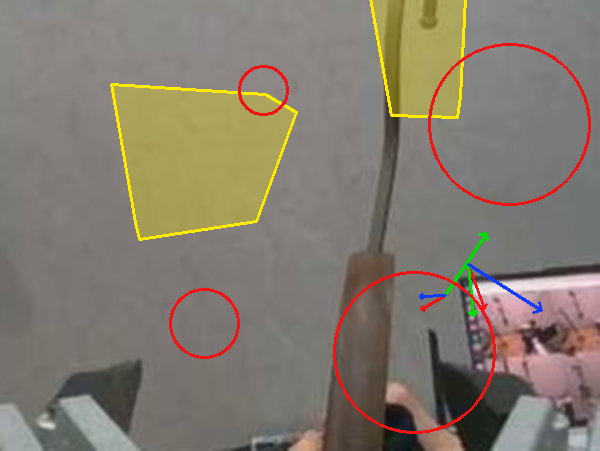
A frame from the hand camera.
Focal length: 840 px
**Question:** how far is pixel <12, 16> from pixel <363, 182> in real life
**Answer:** The real-world distance between pixel <363, 182> and pixel <12, 16> is approximately 0.67m.

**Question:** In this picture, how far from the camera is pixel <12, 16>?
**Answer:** The camera sees pixel <12, 16> at a depth of 1.39m.

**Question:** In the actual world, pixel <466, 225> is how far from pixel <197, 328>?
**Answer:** Pixel <197, 328> lies at a distance from pixel <466, 225> of about 0.48m.

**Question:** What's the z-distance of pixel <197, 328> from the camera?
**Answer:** The picture puts pixel <197, 328> at a depth of 1.41m.

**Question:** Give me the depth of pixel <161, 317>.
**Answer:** Pixel <161, 317> sits 1.41m from the camera.

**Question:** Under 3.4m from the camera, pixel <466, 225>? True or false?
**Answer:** True

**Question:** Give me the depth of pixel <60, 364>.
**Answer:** Pixel <60, 364> lies at roughly 1.40m from the camera.

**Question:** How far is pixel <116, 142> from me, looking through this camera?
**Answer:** The distance from the camera to pixel <116, 142> comes out to 1.40m.

